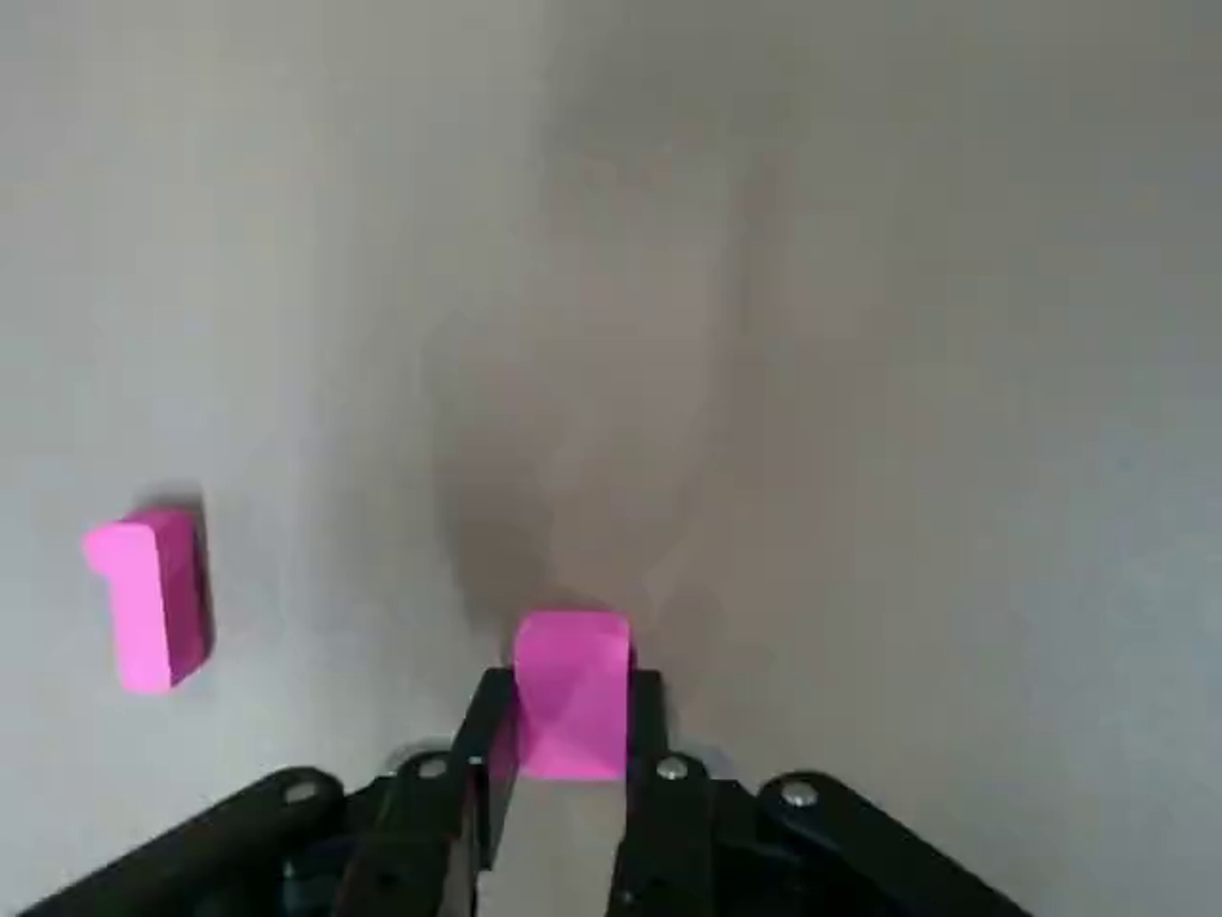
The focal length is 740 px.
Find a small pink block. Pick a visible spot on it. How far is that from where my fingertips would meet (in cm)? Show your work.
Where the fingertips would meet: at (575, 709), depth ≈ 15.6 cm
Small pink block: at (142, 553), depth ≈ 15.1 cm
Ahead = object depth - fingertip depth = 15.1 - 15.6 = -0.5 cm
Right of the fingertips ≈ -8.8 cm
Down from the fingertips ≈ -3.3 cm
Straight-line distance = sqrt(ahead^2 + right^2 + down^2) = sqrt((-0.5)^2 + (-8.8)^2 + (-3.3)^2) = 9.4 cm
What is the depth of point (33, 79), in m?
0.142
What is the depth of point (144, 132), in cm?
14.4
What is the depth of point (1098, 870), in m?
0.166
